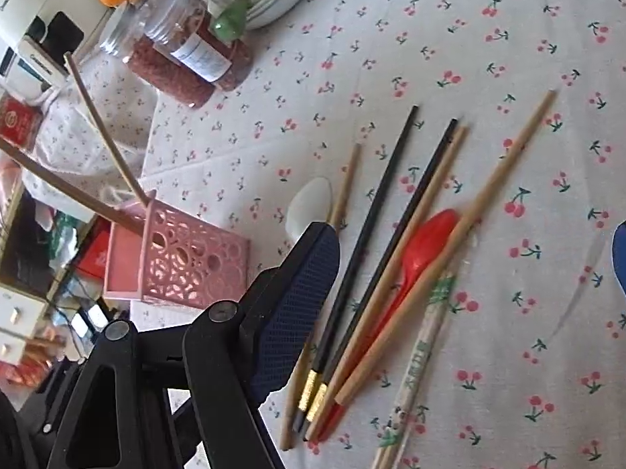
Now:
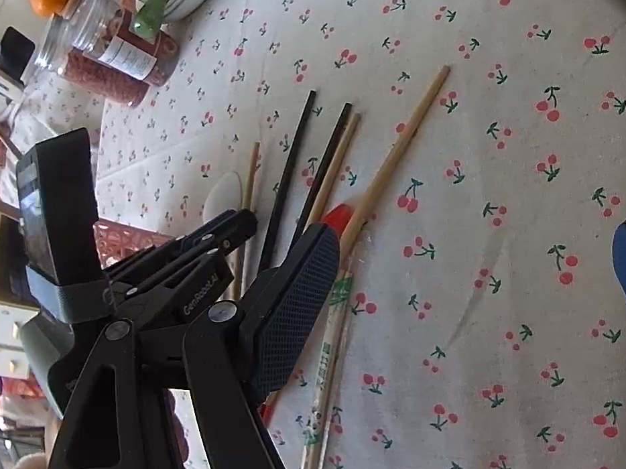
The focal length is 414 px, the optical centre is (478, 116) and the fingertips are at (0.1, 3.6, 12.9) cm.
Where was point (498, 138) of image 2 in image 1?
[600, 154]
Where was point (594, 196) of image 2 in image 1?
out of view
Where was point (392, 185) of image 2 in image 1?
[499, 193]
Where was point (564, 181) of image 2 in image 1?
out of view
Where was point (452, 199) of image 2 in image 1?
[558, 206]
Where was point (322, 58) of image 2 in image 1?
[423, 77]
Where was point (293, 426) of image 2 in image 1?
[366, 428]
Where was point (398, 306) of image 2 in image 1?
[501, 303]
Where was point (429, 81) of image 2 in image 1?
[535, 103]
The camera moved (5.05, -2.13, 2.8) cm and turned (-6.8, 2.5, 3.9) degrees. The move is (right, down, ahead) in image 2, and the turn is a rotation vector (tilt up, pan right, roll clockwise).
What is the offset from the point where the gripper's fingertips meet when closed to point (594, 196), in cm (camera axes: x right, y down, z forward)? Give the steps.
In image 1: out of view, so can't triangulate
Depth by eye ≈ 17.8 cm
Right of the camera ≈ 5.2 cm
Down from the camera ≈ 3.6 cm
From the fingertips = (right, down, depth) - fingertips = (5.2, 3.6, 17.8) - (0.1, 3.6, 12.9) = (5.1, 0.0, 4.9) cm
Would closing now pinch that exact spot? no
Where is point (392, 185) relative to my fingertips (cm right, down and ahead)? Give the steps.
In image 1: (499, 193)
Lens distortion: small
Corrected for the turn = (499, 193) rotated by (6.8, -2.5, -3.9) degrees = (484, 142)
Shift in x = 484 - 392 = 92 px
Pixels from centre = 484 - 478 = 6 px
Depth = (focal length * move right - pixels from centre * move ahead) / shift = (414 * 5.05 - 6 * 2.8) / 92 = (2090.7 - 16.8) / 92 = 2073.9 / 92 = 22.5 cm
Right of the camera = (x - centre x) * depth / focal length = (392 - 478) * 22.5 / 414 = -4.7 cm
Down from the camera = (y - centre y) * depth / focal length = (185 - 116) * 22.5 / 414 = 3.8 cm
From the fingertips = (right, down, depth) - fingertips = (-4.7, 3.8, 22.5) - (0.1, 3.6, 12.9) = (-4.8, 0.2, 9.6) cm
Would closing now pinch that exact spot? no
